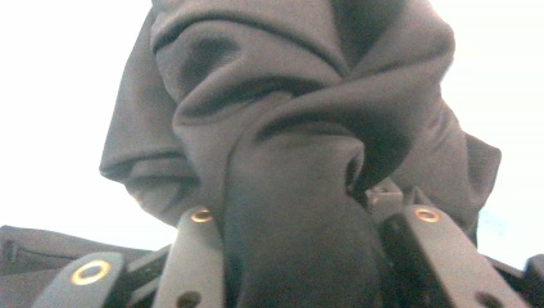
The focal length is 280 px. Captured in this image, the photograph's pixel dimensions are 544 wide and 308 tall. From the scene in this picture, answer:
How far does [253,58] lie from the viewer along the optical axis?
62 mm

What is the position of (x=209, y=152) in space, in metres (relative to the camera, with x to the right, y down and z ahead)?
(-0.015, 0.000, 0.065)

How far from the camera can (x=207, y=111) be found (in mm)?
66

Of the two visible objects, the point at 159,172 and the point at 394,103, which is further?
the point at 159,172

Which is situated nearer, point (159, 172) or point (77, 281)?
point (77, 281)

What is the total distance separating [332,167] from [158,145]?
0.060 meters

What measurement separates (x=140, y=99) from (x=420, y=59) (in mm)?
84

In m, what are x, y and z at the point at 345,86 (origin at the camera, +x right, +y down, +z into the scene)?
(0.017, -0.015, 0.064)

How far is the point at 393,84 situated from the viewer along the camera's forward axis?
0.210 feet

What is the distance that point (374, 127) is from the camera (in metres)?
0.067

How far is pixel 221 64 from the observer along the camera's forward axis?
6.7 cm

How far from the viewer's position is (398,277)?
0.214 ft

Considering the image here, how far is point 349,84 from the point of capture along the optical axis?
6.4 centimetres

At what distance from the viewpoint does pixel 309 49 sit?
6.4 centimetres

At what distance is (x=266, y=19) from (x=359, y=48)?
24 millimetres

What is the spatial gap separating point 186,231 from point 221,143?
2.4 centimetres

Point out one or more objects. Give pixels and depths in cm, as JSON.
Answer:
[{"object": "cloth", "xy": [282, 128], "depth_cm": 6.2}]
